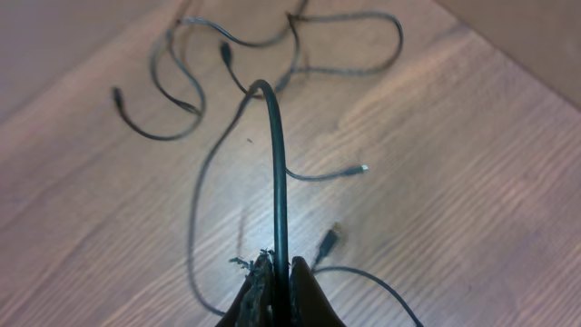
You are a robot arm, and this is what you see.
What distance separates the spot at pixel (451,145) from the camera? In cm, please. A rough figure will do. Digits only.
40
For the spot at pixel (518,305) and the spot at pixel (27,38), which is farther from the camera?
spot at pixel (27,38)
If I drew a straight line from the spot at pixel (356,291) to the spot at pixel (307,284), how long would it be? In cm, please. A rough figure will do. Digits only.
34
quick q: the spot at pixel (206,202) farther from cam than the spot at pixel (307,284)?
Yes
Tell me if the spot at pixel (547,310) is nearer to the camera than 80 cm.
Yes
